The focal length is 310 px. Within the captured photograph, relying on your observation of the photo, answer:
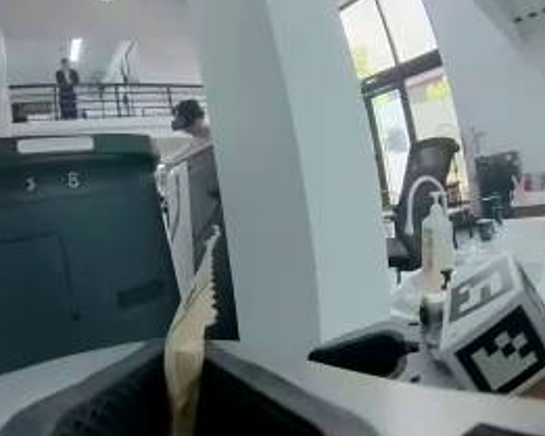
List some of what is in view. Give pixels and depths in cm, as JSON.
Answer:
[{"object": "paper-wrapped toothbrush", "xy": [188, 430], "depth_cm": 9.7}]

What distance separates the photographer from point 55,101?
14.519 ft

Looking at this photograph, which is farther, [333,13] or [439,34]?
[439,34]

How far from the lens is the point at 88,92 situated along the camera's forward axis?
475.2 cm

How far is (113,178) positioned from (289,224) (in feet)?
1.143

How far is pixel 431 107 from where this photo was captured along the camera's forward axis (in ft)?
17.604

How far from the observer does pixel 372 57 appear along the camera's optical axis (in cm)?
574.1

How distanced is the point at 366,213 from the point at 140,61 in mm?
5924

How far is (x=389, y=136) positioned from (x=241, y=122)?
612.9 centimetres

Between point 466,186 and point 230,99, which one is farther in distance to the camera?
point 466,186

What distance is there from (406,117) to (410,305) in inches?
222.13

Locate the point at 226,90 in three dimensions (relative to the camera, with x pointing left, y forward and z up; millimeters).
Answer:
(82, 586, 251)

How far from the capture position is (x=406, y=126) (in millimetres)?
5776

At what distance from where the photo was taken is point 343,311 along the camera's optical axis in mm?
530

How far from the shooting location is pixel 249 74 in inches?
20.51

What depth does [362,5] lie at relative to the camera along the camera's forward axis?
17.919 feet

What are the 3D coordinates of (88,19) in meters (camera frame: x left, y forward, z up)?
(3.068, 4.240, 3.567)

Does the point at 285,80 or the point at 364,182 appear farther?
the point at 364,182
